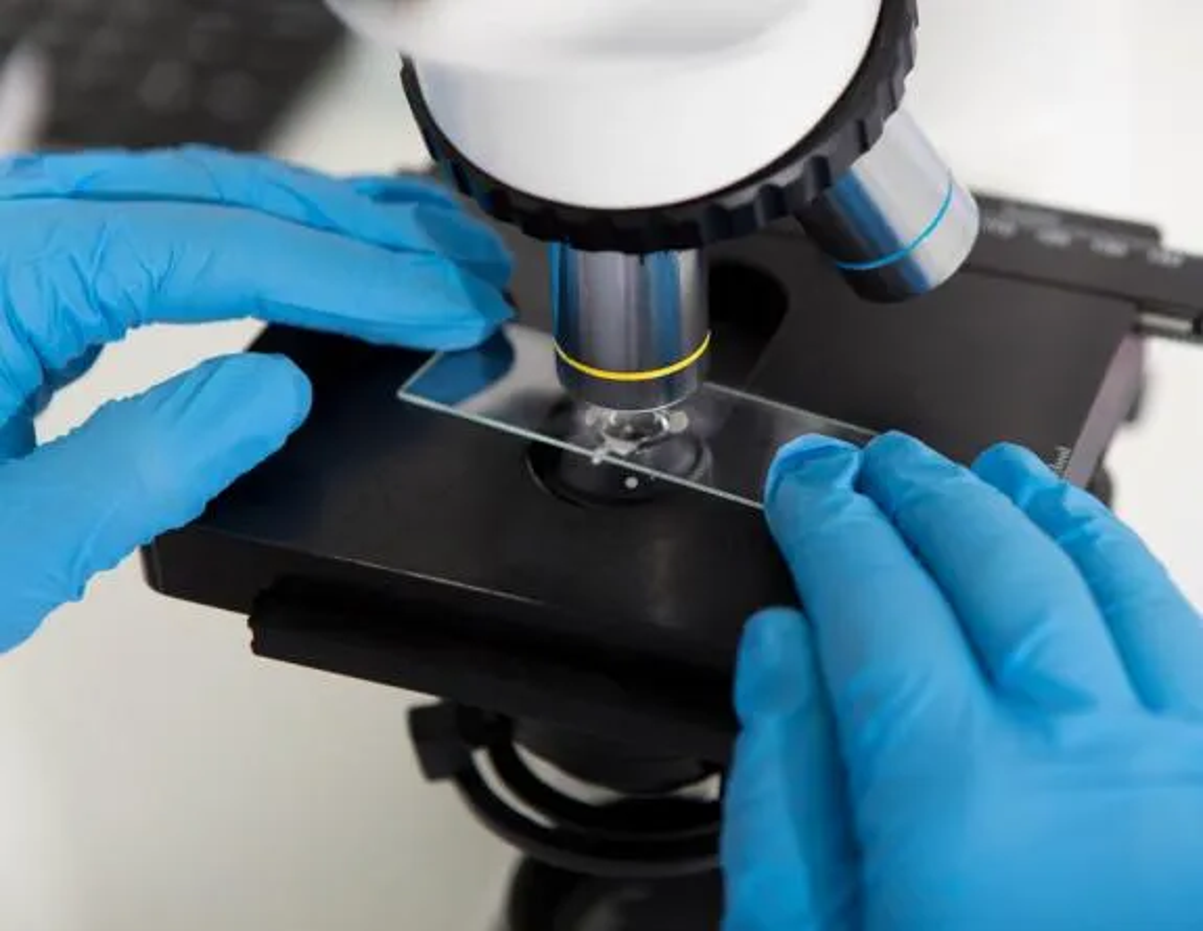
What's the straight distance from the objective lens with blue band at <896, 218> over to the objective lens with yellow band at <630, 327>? 1.6 inches
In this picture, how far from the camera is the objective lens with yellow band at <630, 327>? 14.2 inches
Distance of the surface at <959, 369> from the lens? 16.1 inches
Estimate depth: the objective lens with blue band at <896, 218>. 14.2 inches
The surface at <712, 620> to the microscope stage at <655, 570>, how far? 0.5 inches
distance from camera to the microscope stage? 14.6 inches
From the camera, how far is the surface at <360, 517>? 15.0 inches
